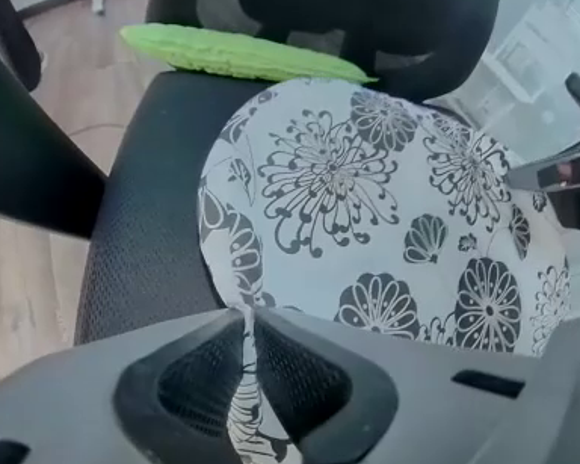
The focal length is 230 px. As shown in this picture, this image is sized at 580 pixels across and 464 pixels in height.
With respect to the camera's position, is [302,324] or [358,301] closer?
[302,324]

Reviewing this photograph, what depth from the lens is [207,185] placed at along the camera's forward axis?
0.127m

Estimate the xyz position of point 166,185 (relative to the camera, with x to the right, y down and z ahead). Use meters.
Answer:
(-0.079, -0.029, 0.131)

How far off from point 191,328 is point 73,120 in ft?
2.961

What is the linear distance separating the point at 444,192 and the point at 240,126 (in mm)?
202

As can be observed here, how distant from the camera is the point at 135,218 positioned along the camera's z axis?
116 mm

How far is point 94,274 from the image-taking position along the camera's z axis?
3.82 inches

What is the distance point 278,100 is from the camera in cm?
16.5

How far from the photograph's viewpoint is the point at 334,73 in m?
0.253

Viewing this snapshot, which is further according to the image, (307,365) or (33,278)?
(33,278)

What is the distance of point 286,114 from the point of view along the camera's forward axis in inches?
6.49

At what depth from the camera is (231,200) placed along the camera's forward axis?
0.441ft

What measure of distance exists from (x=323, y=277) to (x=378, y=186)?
0.299 ft

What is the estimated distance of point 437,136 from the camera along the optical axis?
23.8cm

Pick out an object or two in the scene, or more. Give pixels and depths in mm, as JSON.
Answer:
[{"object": "printed fabric", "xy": [384, 200], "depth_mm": 183}]

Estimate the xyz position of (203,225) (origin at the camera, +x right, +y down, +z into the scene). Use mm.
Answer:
(-49, -3, 124)

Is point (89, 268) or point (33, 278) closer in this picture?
point (89, 268)

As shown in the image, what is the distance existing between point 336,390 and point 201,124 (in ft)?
0.607
